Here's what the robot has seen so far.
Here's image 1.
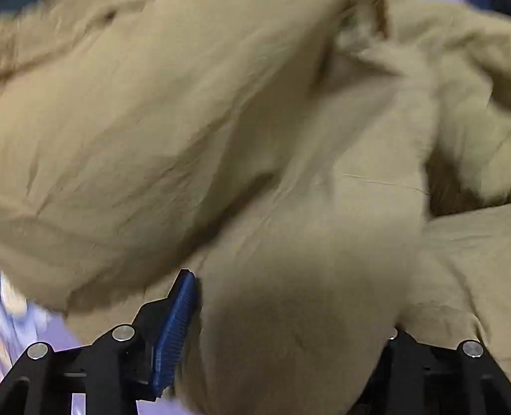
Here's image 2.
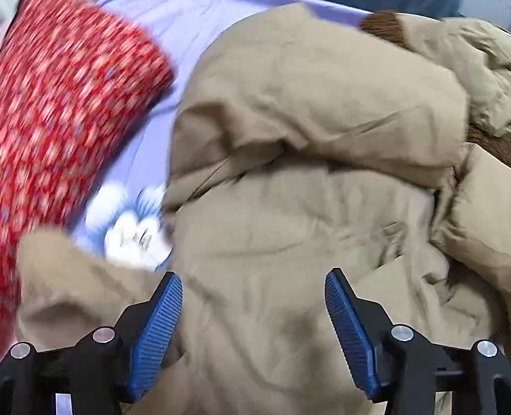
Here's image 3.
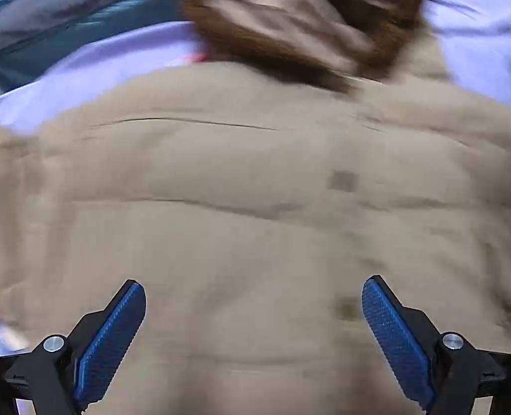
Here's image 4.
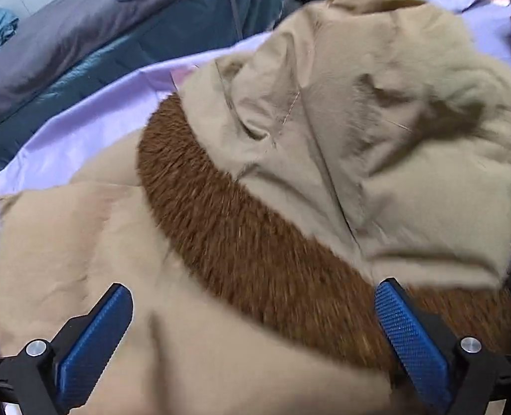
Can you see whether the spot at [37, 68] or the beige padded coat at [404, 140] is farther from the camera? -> spot at [37, 68]
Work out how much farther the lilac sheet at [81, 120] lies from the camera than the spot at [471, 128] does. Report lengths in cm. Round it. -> 24
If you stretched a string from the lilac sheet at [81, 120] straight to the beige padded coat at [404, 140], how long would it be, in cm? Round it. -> 39
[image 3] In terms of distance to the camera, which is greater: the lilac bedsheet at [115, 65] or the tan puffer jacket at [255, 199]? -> lilac bedsheet
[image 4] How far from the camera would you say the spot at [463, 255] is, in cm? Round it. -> 11
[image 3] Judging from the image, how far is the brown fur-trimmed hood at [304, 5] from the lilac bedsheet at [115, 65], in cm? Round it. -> 29
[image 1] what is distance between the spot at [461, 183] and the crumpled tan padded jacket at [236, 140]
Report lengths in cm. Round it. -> 15
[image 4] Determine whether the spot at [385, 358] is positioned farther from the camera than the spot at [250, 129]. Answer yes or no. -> no
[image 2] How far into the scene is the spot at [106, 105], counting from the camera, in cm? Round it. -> 24
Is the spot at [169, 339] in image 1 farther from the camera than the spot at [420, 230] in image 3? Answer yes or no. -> no
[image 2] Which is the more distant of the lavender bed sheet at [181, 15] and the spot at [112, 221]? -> lavender bed sheet at [181, 15]
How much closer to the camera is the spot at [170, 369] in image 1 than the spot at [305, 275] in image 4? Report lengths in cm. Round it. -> 6
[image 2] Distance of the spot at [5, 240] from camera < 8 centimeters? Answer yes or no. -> no
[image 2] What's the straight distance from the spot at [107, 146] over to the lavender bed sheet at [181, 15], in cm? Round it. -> 27
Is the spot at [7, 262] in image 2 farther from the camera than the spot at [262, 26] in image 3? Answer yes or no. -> no
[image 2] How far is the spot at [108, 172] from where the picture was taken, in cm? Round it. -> 28
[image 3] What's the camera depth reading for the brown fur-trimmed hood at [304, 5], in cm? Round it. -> 29
